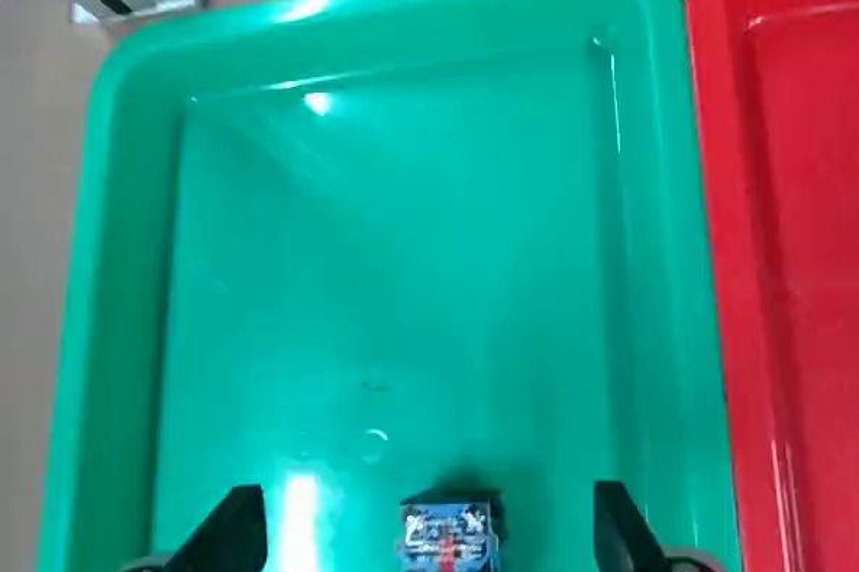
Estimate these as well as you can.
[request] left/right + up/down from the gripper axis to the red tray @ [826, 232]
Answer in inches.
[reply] 5.7in right, 2.8in up.
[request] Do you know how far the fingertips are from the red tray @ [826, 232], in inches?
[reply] About 6.8in.
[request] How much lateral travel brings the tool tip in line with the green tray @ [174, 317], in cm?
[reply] 12.8cm left.
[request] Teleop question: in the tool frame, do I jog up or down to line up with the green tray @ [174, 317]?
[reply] Up.
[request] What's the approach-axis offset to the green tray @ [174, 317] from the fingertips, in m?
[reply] About 0.110m.
